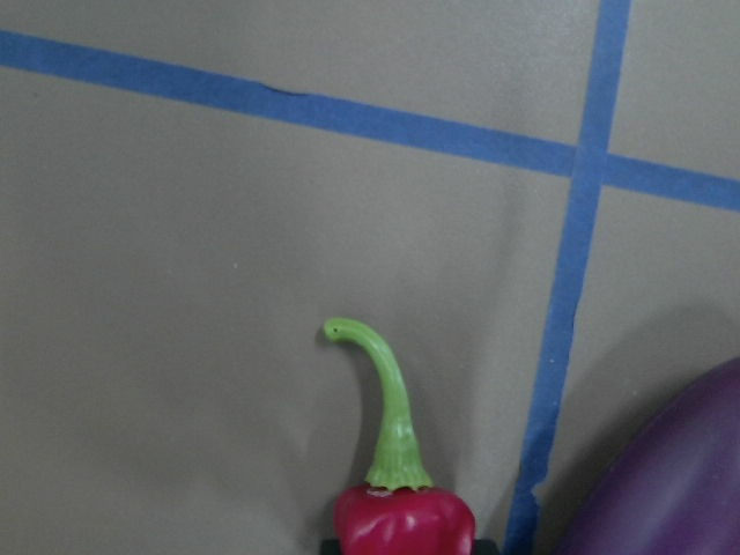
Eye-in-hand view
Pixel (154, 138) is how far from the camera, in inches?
Approximately 6.1 in
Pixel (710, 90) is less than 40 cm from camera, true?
Yes
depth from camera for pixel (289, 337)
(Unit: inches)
Approximately 6.3 in
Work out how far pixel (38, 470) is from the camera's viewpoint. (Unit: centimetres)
Approximately 15.6 cm
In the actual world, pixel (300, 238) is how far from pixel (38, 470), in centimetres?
Approximately 10.2 cm
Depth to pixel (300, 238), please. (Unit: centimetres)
Approximately 16.0 cm
